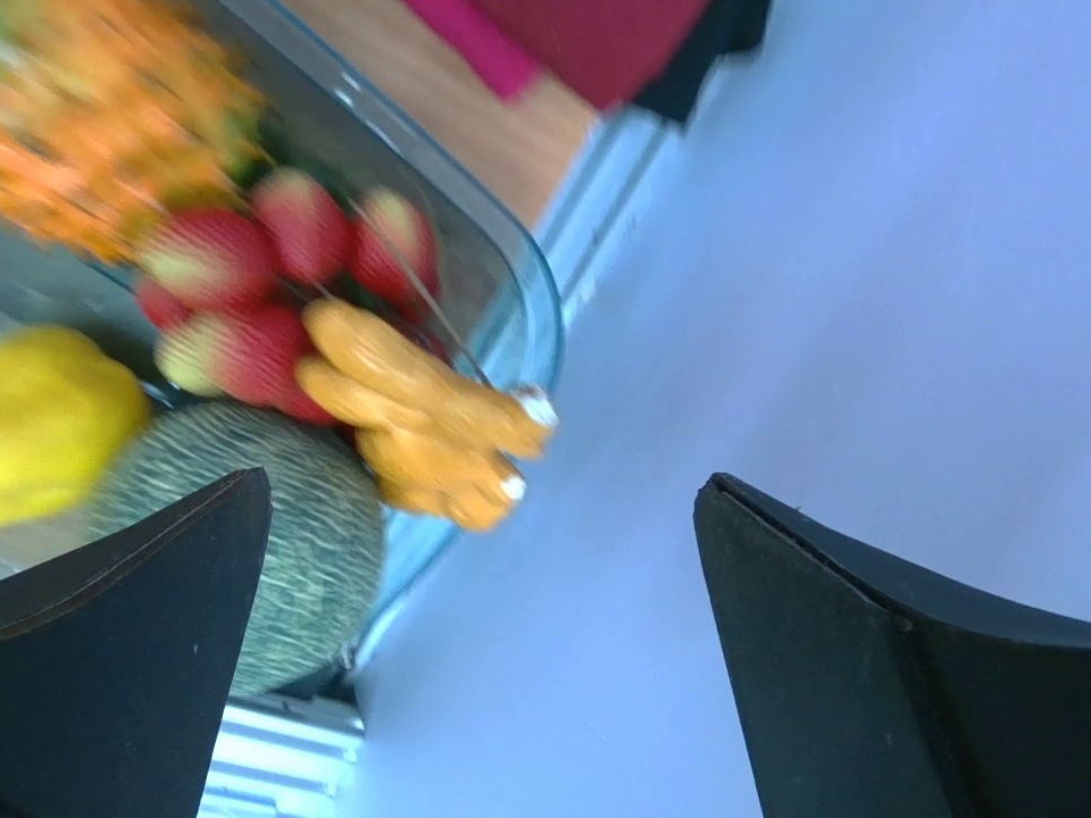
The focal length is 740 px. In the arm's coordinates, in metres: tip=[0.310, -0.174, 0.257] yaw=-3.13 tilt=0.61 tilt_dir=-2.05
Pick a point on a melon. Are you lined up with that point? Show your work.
Melon: pixel (213, 439)
Where the gripper would land if lowered straight down: (376, 347)
Gap right in the picture ≈ -0.058 m
Gap up in the picture ≈ -0.040 m
Picture right, in the arm's axes = (cos(yaw), sin(yaw)) = (cos(-3.13), sin(-3.13)) = (-1.000, -0.012)
Picture up, in the arm's axes = (-sin(yaw), cos(yaw)) = (0.012, -1.000)
Move = gap right · picture right + gap up · picture up = -0.058 · (-1.000, -0.012) + (-0.040) · (0.012, -1.000) = (0.058, 0.041) m
New position = tip + move = (0.310, -0.174) + (0.058, 0.041) = (0.368, -0.133) m
Distance to move = √(0.058² + 0.041²) = 0.071 m
Lined up (within 0.02 m)? 0.071 ≥ 0.02, so no
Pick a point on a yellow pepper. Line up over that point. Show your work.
Yellow pepper: pixel (6, 430)
Where the gripper would land if lowered straight down: (376, 347)
Gap right in the picture ≈ -0.134 m
Gap up in the picture ≈ -0.036 m
Picture right, in the arm's axes = (cos(yaw), sin(yaw)) = (cos(-3.13), sin(-3.13)) = (-1.000, -0.012)
Picture up, in the arm's axes = (-sin(yaw), cos(yaw)) = (0.012, -1.000)
Move = gap right · picture right + gap up · picture up = -0.134 · (-1.000, -0.012) + (-0.036) · (0.012, -1.000) = (0.134, 0.038) m
New position = tip + move = (0.310, -0.174) + (0.134, 0.038) = (0.444, -0.136) m
Distance to move = √(0.134² + 0.038²) = 0.139 m
Lined up already (within 0.02 m)? 0.139 ≥ 0.02, so no
